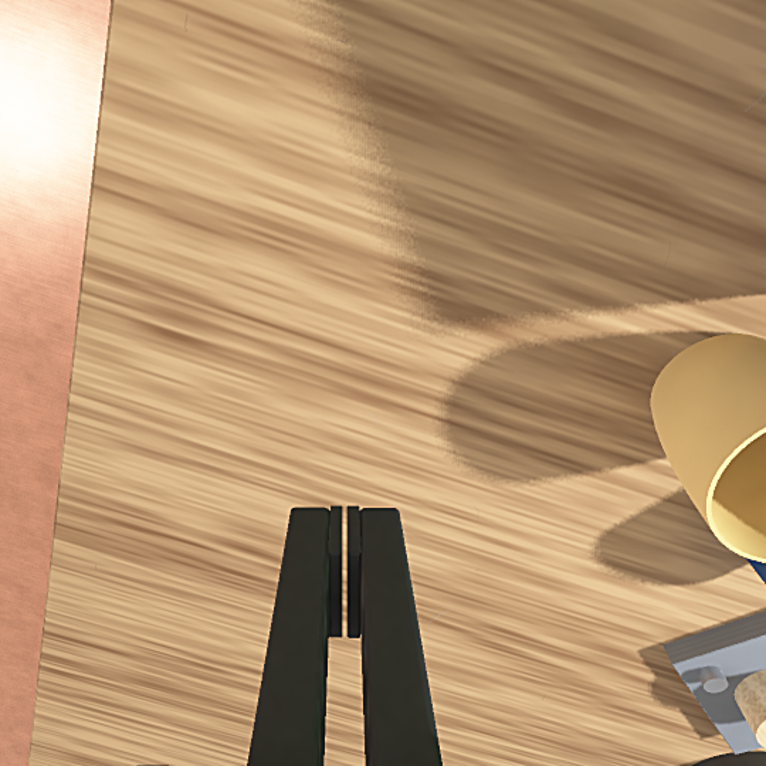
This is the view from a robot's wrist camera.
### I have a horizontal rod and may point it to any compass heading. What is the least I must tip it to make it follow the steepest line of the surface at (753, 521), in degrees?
88

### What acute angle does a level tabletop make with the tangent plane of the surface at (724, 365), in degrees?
84

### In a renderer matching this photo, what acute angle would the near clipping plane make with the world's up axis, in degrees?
61

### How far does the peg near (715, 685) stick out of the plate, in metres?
0.008

